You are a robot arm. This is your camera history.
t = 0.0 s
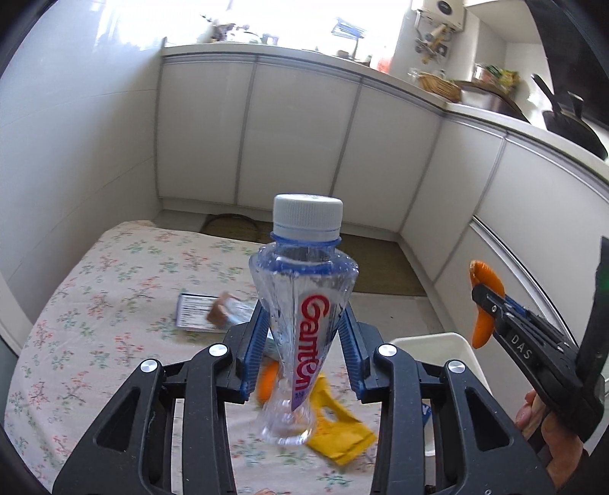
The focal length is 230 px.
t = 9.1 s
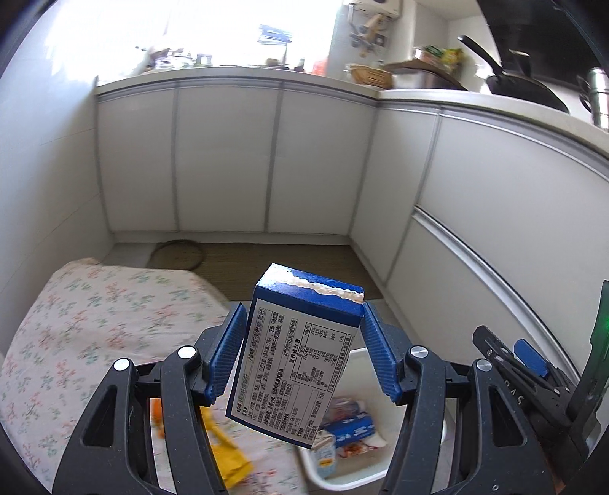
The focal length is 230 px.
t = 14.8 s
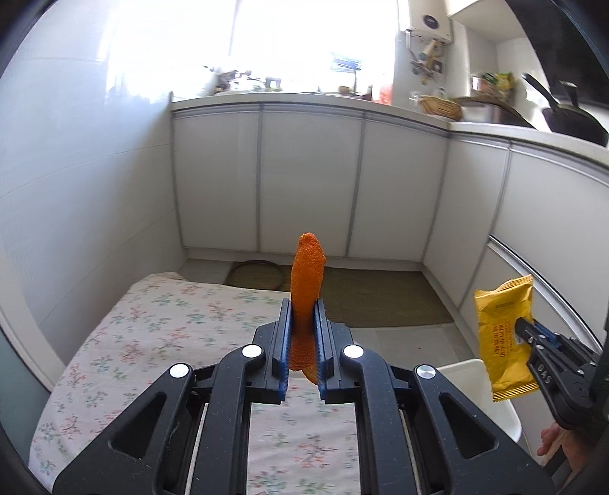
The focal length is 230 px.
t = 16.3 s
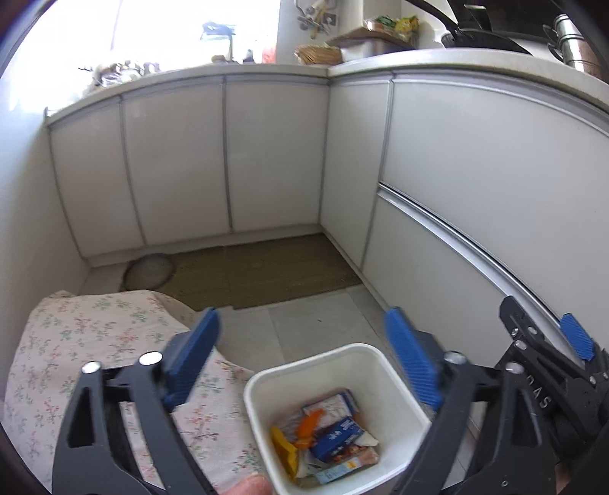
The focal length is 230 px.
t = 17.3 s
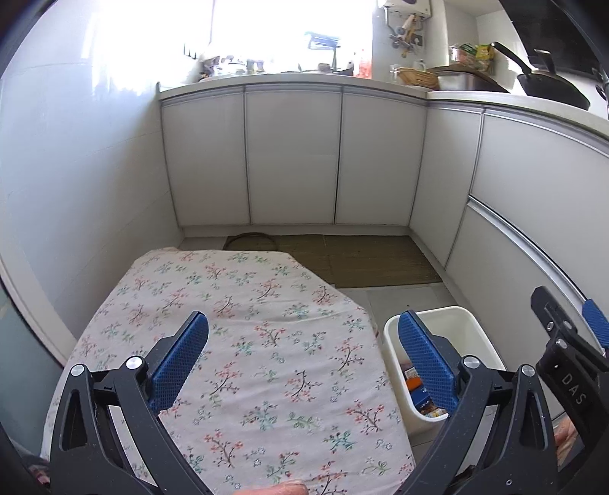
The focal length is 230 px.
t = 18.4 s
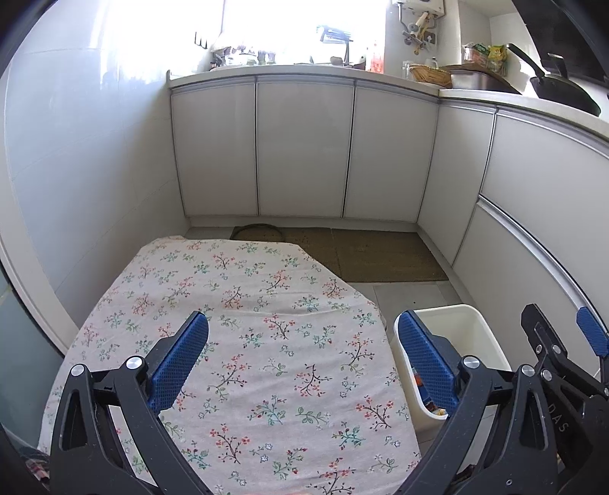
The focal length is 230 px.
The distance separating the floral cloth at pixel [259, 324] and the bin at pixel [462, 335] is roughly 44.3 centimetres.
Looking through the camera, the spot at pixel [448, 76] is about 68.6 centimetres away.
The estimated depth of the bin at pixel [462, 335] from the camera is 41.9 centimetres.
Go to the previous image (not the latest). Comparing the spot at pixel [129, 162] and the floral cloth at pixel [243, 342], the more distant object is the spot at pixel [129, 162].
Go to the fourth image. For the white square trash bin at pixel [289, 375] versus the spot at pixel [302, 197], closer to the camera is the white square trash bin at pixel [289, 375].
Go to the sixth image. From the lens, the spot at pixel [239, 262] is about 50.5 centimetres away.
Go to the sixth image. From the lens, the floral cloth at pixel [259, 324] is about 38.3 centimetres away.
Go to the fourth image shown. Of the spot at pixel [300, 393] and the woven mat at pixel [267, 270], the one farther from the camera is the woven mat at pixel [267, 270].
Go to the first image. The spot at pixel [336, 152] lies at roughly 87.4 centimetres from the camera.
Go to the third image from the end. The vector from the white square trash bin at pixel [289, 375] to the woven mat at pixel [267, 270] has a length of 60.3 centimetres.
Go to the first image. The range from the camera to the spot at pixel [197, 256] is 42.0 centimetres.
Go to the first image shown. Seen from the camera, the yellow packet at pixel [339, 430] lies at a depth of 21.9 centimetres.
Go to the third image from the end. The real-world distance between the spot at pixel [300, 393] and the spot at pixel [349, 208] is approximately 61.9 centimetres.
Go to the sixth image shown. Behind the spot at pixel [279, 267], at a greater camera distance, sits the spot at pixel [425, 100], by 26.4 centimetres.
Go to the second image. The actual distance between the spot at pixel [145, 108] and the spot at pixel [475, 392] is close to 104.9 centimetres.
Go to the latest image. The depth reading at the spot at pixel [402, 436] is 21.6 centimetres.
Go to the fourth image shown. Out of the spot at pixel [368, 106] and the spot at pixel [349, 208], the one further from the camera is the spot at pixel [349, 208].
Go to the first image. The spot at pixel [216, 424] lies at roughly 4.6 centimetres from the camera.
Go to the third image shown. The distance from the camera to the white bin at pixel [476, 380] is 33.6 centimetres.
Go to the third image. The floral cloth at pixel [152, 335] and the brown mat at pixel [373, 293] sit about 84.6 centimetres from each other.
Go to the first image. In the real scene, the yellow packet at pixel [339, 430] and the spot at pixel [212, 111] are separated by 98.7 centimetres, point to point.
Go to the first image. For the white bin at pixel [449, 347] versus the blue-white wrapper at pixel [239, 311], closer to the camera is the blue-white wrapper.
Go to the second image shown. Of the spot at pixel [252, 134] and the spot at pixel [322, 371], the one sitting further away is the spot at pixel [252, 134].
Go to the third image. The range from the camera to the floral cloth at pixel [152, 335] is 35.8 centimetres.
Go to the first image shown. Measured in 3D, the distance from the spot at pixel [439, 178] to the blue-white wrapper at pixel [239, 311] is 90.7 centimetres.
